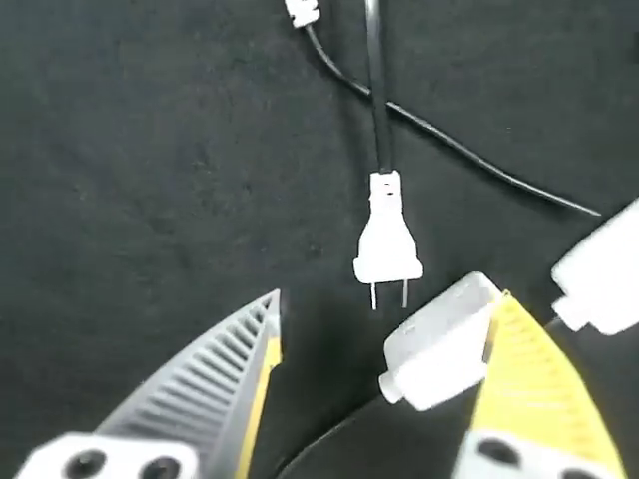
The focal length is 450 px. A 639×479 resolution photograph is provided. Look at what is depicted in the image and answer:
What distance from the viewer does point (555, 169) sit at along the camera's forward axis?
0.566 feet

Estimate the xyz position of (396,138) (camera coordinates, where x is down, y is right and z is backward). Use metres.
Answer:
(-0.035, 0.032, -0.166)

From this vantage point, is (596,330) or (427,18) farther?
(596,330)

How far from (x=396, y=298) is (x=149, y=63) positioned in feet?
0.41

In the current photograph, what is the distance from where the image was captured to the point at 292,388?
18.1 cm

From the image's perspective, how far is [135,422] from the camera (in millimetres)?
82

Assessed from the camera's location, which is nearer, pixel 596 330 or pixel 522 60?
pixel 522 60

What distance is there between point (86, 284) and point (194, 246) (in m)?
0.04

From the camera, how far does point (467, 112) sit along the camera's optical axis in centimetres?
16.6

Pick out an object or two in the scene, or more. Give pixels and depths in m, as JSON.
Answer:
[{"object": "socket block", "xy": [439, 341], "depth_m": 0.152}, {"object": "two-prong plug", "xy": [387, 244], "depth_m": 0.153}]

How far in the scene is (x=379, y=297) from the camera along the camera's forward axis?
0.18 m

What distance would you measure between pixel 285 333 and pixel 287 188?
0.186 ft

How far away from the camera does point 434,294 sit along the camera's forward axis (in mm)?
179

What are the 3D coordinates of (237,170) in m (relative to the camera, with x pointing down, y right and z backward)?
(-0.023, -0.026, -0.164)

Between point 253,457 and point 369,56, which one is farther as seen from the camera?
point 253,457

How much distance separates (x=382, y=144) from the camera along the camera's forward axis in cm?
15.6

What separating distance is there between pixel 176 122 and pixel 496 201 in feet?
0.40

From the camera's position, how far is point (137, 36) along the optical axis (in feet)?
0.50
